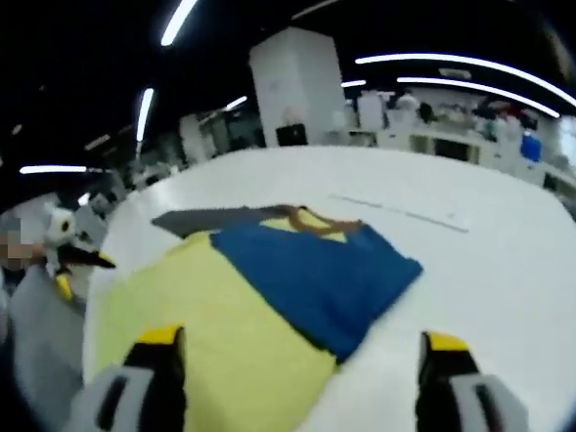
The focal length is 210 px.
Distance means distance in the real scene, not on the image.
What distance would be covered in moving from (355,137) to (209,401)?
125.12 inches

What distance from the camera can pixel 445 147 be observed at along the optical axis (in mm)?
2248

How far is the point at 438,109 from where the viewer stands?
4036mm

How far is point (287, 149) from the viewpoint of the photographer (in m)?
1.28

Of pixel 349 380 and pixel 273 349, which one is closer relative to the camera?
pixel 349 380

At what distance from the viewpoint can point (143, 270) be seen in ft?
1.00

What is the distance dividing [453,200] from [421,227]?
0.16 m

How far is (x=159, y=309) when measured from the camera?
0.21m

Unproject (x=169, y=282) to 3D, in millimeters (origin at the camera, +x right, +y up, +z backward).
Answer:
(-180, -96, -260)

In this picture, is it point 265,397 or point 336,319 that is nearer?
point 265,397

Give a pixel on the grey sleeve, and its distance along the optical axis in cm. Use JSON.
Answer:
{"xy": [201, 220], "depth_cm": 45.3}

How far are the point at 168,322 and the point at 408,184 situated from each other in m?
0.55

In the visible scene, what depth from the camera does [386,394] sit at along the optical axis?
0.308 feet

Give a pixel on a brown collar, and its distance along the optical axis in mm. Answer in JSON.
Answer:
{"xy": [314, 220], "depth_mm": 337}

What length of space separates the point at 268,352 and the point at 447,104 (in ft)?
21.67

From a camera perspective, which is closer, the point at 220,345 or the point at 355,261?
the point at 220,345

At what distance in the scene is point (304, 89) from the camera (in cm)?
244.6

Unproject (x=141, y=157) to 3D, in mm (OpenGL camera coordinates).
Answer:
(-3722, 1567, -4096)

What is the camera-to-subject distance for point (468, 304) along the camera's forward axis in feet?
0.44
